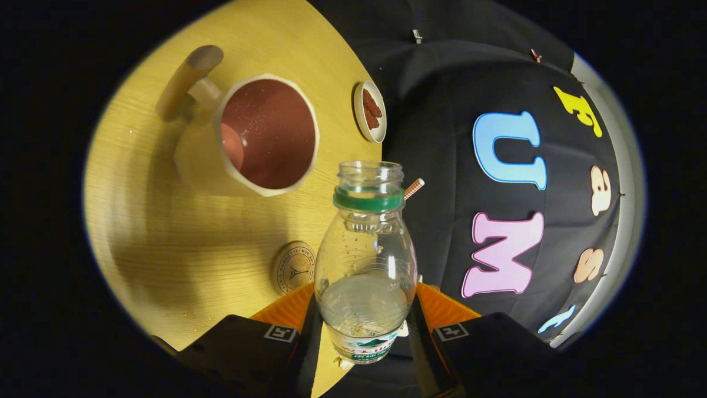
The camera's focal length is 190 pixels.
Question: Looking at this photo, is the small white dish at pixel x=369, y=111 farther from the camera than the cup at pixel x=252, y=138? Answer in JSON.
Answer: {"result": true}

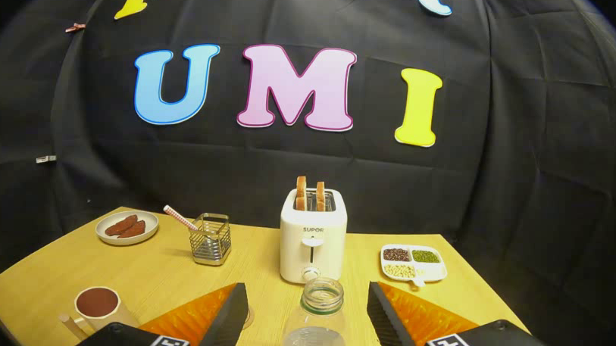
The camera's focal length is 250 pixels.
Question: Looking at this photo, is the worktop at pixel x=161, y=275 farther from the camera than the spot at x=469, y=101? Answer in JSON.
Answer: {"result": false}

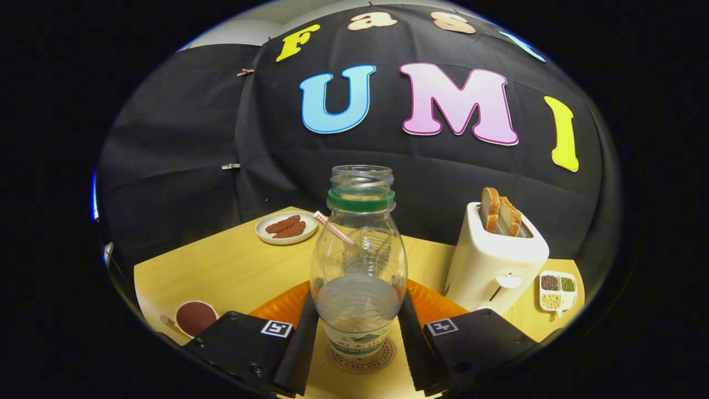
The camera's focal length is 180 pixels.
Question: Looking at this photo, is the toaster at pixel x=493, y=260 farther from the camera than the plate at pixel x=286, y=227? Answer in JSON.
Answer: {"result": false}

